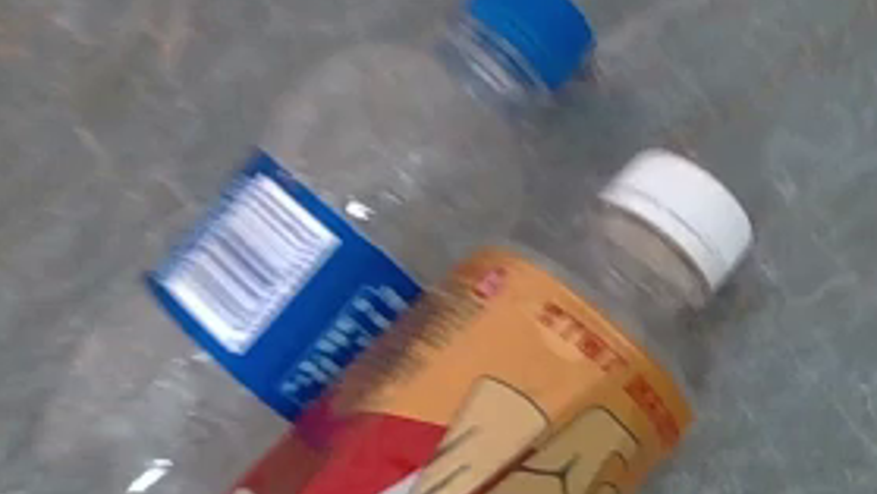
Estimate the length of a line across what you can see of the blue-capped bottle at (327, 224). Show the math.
Actual span ~ 15.1 cm
Edges: (78, 454), (571, 1)
Span in the image = sqrt((571 - 78)**2 + (454 - 1)**2) = 670 px
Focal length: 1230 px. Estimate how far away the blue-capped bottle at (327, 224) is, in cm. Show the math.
Distance = focal length * actual span / span in the image = 1230 * 15.1 / 670 = 27.7 cm
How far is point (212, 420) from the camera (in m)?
0.270
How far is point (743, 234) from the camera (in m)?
0.251
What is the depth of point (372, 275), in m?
0.264
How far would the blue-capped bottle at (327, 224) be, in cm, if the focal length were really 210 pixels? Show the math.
Distance = focal length * actual span / span in the image = 210 * 15.1 / 670 = 4.7 cm
